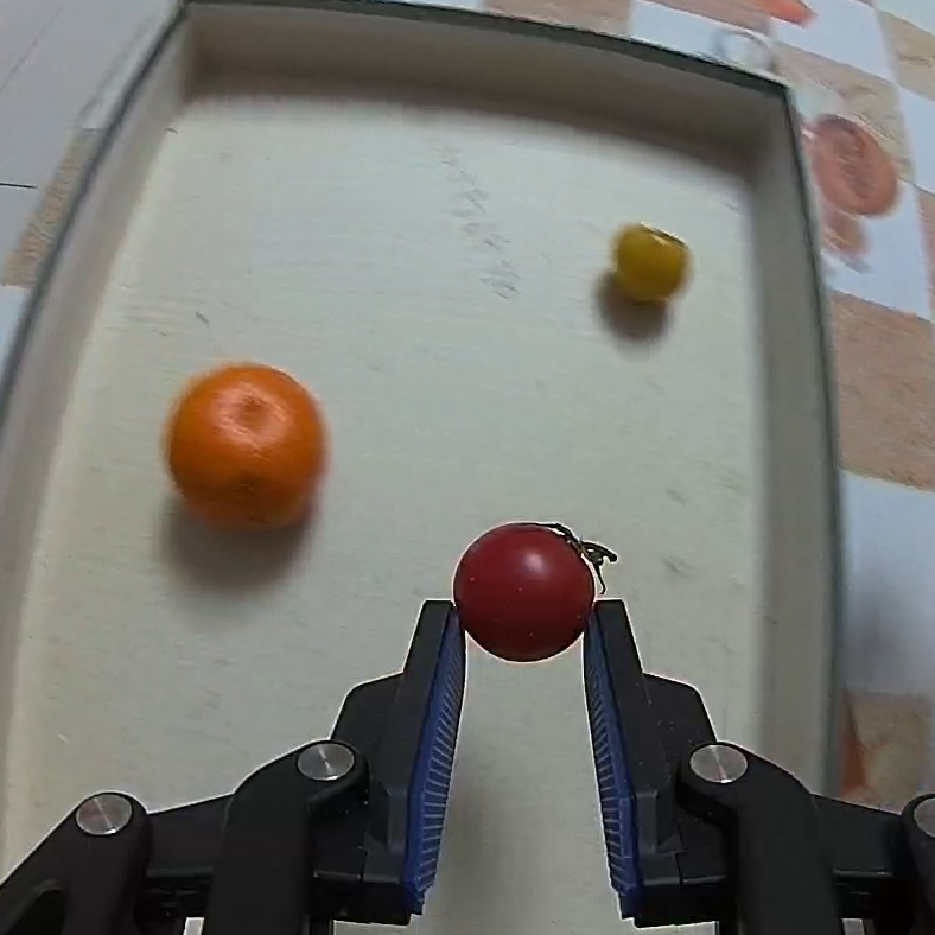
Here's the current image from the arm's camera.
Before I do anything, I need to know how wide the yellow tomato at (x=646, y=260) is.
2.3 centimeters.
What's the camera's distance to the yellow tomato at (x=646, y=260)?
19.8 centimeters.
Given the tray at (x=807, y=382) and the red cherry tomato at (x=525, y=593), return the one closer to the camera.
The red cherry tomato.
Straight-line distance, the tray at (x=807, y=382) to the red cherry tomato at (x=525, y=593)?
11.8 centimeters.
